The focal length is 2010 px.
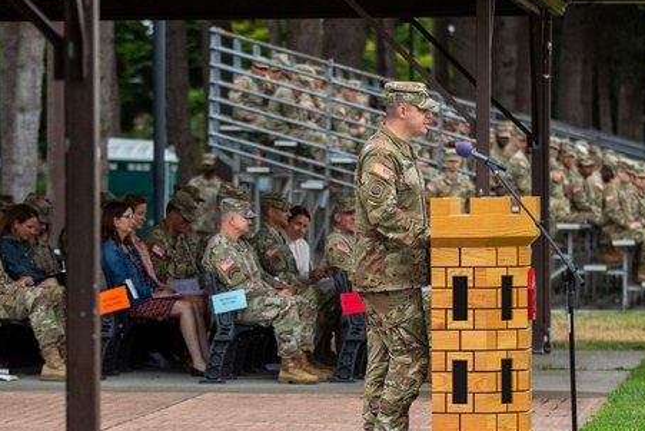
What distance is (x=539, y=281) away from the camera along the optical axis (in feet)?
63.5

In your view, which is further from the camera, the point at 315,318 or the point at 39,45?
the point at 39,45

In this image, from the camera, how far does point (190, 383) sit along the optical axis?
17.3m

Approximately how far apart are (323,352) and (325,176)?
7996 mm

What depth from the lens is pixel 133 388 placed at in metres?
16.8

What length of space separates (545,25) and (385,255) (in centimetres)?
828

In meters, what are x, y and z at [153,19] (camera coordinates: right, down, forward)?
(-1.71, -1.98, 20.41)

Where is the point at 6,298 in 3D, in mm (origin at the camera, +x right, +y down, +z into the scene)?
(-2738, 718, 17364)

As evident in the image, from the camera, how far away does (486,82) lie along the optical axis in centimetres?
1578

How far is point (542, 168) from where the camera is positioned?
765 inches

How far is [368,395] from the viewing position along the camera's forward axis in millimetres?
11618

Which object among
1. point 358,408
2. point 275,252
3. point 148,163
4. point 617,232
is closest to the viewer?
point 358,408

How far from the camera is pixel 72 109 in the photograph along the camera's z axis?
284 inches

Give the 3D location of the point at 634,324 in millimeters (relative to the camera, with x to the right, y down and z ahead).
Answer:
(3813, 1330, 24585)

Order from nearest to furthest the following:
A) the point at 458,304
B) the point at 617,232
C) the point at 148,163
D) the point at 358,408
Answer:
1. the point at 458,304
2. the point at 358,408
3. the point at 617,232
4. the point at 148,163

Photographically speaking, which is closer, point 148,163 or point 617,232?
point 617,232

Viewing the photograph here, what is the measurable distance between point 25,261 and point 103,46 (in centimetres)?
1020

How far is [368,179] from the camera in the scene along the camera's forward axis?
37.5ft

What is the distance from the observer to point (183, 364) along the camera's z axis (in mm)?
18556

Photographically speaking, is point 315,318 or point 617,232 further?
point 617,232

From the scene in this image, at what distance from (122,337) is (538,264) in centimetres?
430

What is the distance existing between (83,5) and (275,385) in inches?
396

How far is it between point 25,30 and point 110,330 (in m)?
13.6
